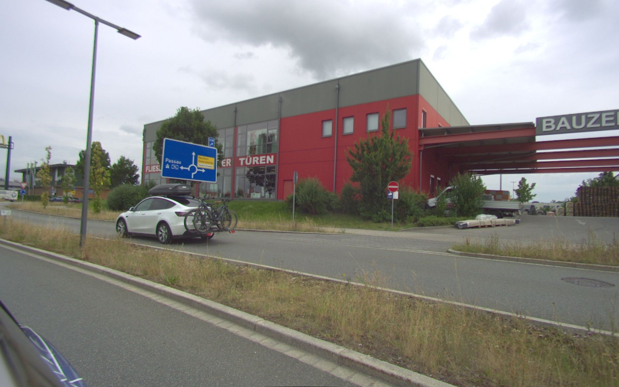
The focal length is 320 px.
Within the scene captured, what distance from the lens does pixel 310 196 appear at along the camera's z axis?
72.0 ft

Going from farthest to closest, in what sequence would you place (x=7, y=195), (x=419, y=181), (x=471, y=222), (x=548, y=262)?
(x=7, y=195), (x=419, y=181), (x=471, y=222), (x=548, y=262)

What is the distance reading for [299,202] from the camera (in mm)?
24021

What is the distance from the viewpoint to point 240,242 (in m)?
11.6

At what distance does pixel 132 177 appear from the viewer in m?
59.0

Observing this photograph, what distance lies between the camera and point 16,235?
11508 mm

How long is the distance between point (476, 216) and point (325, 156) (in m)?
13.1

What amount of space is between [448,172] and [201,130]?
80.5 feet

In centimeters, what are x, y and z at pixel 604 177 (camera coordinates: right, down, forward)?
(4401, -206, 4715)

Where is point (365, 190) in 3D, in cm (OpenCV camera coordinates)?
(374, -12, 1980)

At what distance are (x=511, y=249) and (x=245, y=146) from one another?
29809 mm

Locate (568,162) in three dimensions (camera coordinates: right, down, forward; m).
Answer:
(25.42, -2.86, 31.02)

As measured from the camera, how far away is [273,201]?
32.2m

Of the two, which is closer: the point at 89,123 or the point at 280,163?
the point at 89,123

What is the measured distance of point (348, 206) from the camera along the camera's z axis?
22131 mm

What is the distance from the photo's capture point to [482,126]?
70.6 ft

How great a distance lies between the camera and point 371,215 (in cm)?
1999

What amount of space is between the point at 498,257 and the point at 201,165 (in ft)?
57.7

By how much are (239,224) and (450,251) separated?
6.41 m

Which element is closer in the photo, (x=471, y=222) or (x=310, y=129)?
(x=471, y=222)

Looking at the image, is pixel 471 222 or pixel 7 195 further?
pixel 7 195

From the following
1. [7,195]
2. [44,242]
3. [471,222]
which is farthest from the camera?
[7,195]

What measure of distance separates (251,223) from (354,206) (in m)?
12.7
